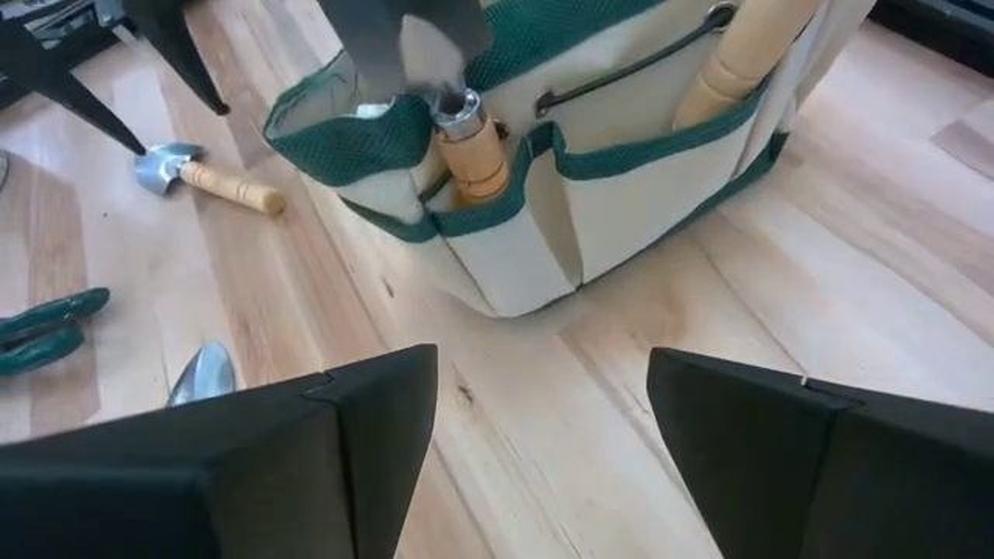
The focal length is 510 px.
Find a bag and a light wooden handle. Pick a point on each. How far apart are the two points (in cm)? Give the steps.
Bag: at (584, 72), depth: about 16.5 cm
Light wooden handle: at (740, 45), depth: about 15.4 cm
Offset across the image: about 4.6 cm
Depth offset = 16.5 - 15.4 = 1.1 cm
Total distance = sqrt(offset across the image^2 + depth offset^2) = sqrt(4.6^2 + 1.1^2) = 4.7 cm
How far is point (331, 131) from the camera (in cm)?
14.7
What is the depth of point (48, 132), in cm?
45.2
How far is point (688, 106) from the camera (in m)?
0.177
